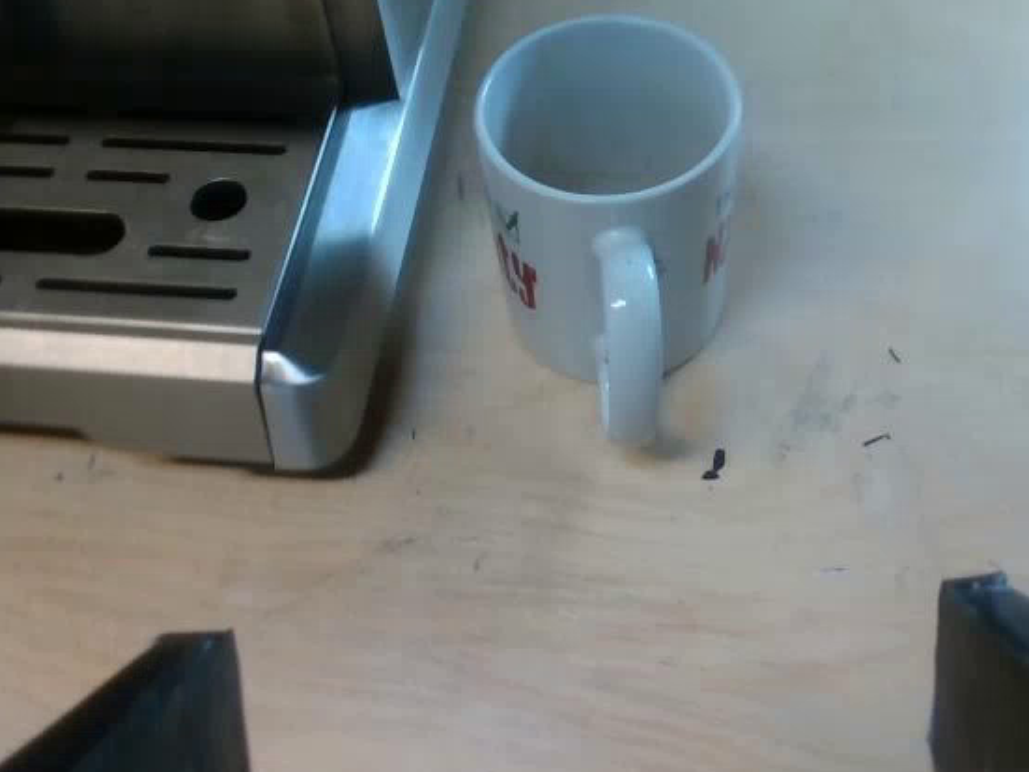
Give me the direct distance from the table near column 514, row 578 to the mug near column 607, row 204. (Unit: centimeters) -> 12.3
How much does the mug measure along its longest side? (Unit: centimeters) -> 13.5
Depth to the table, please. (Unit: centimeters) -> 36.8
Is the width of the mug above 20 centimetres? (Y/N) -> N
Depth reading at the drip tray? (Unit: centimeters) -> 37.7
